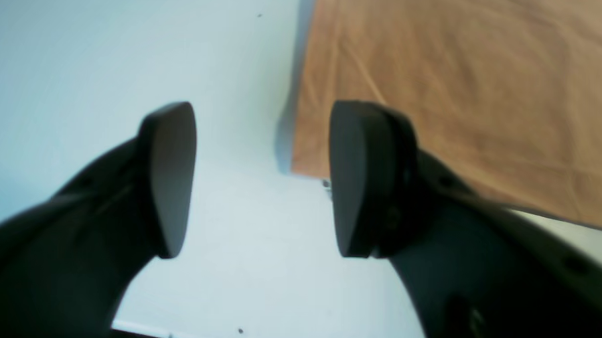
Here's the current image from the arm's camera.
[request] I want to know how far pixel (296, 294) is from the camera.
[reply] roughly 20.5 cm
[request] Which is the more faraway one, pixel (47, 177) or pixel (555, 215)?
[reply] pixel (555, 215)
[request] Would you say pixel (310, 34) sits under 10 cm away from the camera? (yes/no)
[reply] no
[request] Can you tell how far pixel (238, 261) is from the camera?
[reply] roughly 20.2 cm
